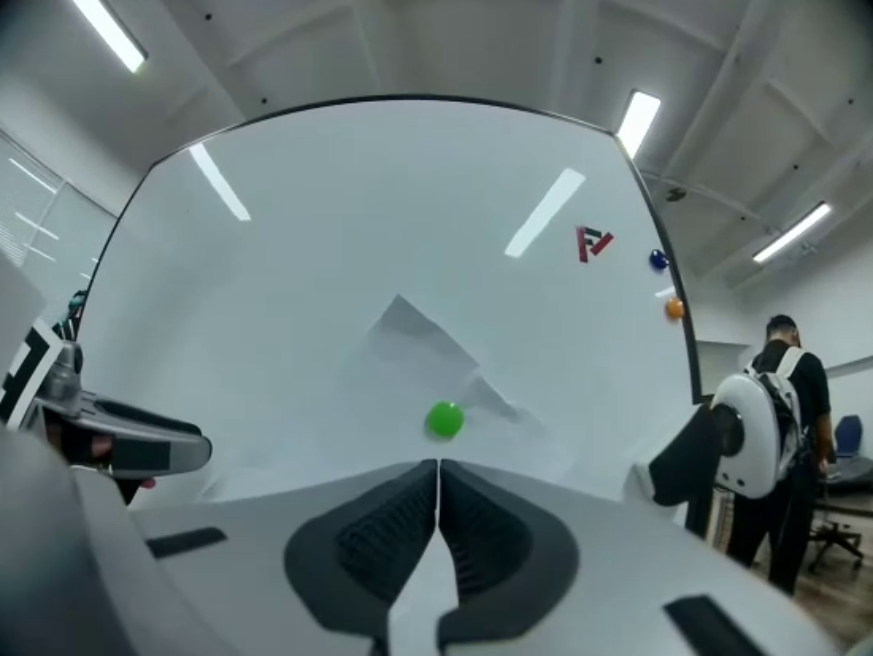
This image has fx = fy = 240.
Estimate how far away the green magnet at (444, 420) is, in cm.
20.8
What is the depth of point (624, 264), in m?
0.251
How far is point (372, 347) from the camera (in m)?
0.219
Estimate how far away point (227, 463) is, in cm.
18.8
